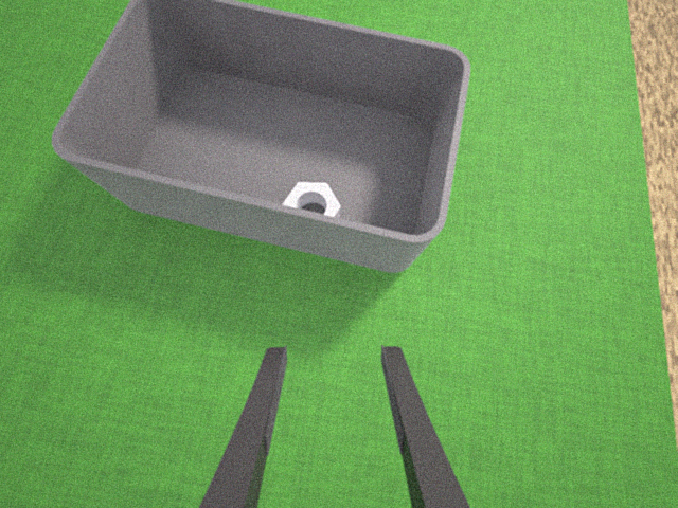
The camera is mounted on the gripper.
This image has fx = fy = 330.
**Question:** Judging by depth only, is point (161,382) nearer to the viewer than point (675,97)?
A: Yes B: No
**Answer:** A

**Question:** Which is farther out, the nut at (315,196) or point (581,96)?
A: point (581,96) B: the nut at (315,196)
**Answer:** A

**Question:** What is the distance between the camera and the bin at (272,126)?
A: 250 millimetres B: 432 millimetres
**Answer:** A

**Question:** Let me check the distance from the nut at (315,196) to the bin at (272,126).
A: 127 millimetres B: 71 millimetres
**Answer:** B

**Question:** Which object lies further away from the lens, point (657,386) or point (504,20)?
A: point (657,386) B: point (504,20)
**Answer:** B

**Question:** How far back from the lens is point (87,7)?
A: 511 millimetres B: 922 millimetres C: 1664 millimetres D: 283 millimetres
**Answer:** D

